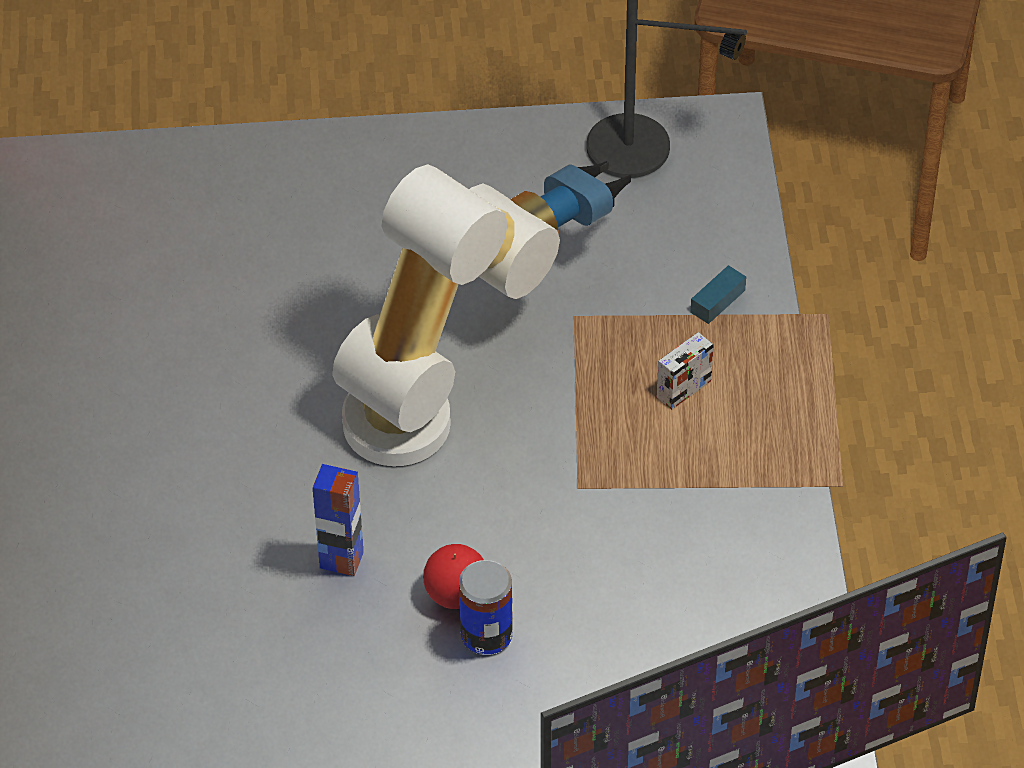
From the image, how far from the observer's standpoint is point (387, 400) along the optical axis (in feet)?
13.879

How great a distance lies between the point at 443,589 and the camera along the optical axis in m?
4.132

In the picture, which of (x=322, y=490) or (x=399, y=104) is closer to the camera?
(x=322, y=490)

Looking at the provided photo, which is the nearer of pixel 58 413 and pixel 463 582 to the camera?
pixel 463 582

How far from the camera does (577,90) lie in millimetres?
5789

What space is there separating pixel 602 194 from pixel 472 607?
25.92 inches

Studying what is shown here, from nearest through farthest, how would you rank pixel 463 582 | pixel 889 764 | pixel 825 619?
1. pixel 825 619
2. pixel 463 582
3. pixel 889 764

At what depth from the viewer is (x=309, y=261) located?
14.946 feet

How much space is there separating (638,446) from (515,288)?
0.267 meters

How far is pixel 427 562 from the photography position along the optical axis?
415.9 centimetres

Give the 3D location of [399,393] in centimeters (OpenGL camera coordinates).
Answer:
(-14.5, -1.2, -421.8)

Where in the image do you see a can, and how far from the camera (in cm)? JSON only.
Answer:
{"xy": [486, 607], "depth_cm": 405.2}

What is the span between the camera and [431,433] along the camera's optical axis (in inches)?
170.01

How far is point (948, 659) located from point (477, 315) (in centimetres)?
96.2

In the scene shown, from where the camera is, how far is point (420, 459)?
432.5 cm

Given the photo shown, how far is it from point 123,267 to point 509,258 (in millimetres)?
601

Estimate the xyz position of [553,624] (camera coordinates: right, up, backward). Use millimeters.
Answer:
(53, -307, -4167)

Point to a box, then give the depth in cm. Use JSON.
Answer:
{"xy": [338, 519], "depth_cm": 412.7}

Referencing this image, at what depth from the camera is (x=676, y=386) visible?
4351 mm
